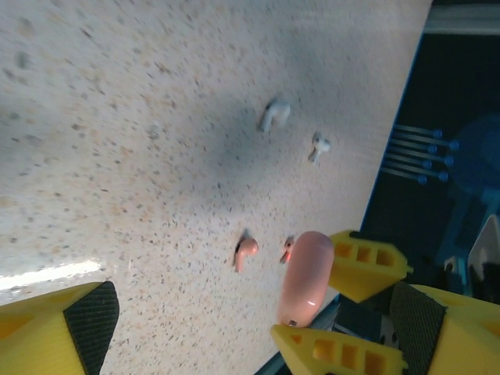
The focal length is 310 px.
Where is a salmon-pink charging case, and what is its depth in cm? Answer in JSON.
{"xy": [311, 259], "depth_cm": 14.7}
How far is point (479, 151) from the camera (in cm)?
65.7
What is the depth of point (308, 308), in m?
0.142
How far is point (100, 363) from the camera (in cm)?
8.5
